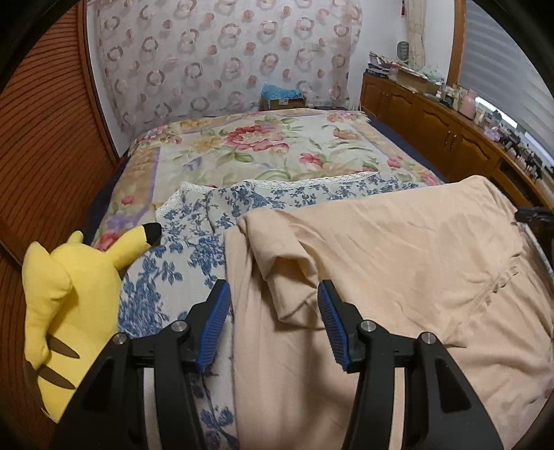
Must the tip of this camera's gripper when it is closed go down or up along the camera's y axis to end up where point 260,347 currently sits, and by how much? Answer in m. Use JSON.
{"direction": "down", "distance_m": 0.038}

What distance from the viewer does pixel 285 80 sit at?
1533mm

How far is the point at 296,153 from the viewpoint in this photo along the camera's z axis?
2.639 ft

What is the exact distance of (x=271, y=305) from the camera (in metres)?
0.14

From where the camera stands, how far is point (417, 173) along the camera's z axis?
2.450ft

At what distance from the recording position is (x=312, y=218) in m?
0.18

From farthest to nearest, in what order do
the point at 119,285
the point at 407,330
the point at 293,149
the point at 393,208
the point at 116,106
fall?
the point at 116,106
the point at 293,149
the point at 119,285
the point at 393,208
the point at 407,330

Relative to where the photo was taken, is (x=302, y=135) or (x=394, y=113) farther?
(x=394, y=113)

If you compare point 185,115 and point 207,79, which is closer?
point 207,79

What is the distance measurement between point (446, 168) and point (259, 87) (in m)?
1.62

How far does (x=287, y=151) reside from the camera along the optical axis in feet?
2.67

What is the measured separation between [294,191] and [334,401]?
0.57 meters

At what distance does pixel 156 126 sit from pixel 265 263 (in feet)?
6.43

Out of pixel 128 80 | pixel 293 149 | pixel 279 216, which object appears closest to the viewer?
pixel 279 216

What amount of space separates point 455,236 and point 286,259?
0.685ft

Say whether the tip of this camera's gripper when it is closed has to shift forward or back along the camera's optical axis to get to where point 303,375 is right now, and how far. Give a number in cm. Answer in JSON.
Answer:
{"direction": "back", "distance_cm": 2.4}

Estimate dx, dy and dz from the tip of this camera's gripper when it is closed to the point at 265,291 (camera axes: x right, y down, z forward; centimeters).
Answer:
(-0.6, 0.8, 1.4)

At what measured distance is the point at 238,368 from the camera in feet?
0.35

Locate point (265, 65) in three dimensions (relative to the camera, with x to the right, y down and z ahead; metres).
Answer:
(-0.084, -1.379, 1.393)

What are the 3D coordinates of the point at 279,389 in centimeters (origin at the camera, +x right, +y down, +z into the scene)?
(0.2, 9.5, 10.0)

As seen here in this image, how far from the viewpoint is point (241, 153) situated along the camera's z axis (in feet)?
2.63

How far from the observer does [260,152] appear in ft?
2.65

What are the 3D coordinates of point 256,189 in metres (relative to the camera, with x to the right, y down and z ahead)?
(-0.054, -0.114, 0.601)

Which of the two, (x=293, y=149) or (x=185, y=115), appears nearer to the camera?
(x=293, y=149)

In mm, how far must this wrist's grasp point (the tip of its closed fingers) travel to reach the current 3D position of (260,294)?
19

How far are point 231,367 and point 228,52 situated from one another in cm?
190.5

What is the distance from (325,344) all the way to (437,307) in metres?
0.11
